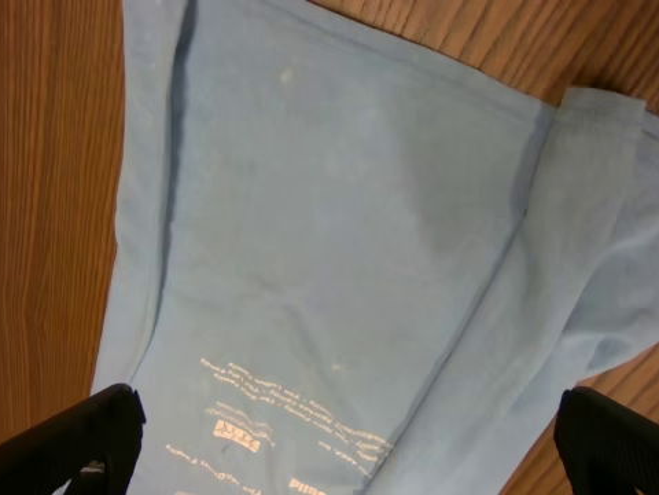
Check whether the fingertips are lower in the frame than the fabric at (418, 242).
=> Yes.
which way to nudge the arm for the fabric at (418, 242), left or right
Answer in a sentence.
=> Relative to my fingers, the fabric at (418, 242) is on my right.
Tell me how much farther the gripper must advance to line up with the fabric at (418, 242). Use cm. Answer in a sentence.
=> To be level with the fabric at (418, 242), the gripper must still advance 15.6cm.
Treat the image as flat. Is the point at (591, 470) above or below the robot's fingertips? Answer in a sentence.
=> In the image, the point at (591, 470) is below the robot's fingertips.
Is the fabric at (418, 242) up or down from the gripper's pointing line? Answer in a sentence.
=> For pointing at the fabric at (418, 242), the required vertical shift in the gripper frame is down.
